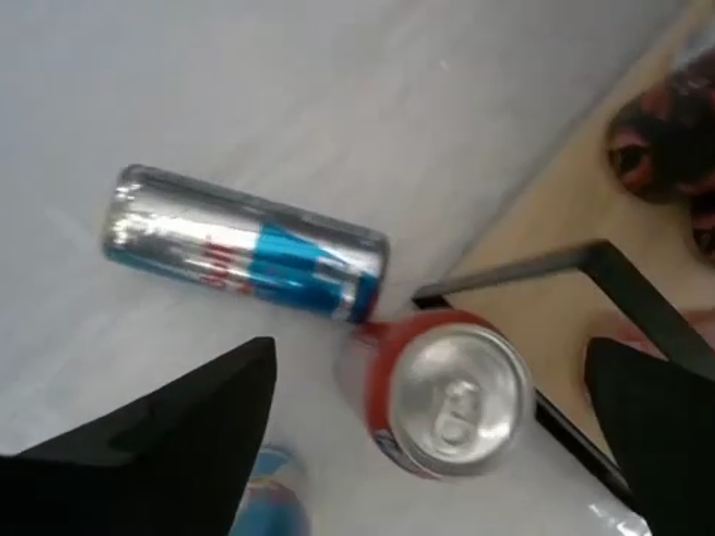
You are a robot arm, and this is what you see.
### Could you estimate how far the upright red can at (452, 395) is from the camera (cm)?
~17.9 centimeters

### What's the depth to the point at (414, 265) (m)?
~0.306 meters

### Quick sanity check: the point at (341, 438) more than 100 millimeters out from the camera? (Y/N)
Y

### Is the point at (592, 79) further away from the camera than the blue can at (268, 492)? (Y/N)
Y

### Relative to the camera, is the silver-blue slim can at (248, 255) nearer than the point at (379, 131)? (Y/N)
Y

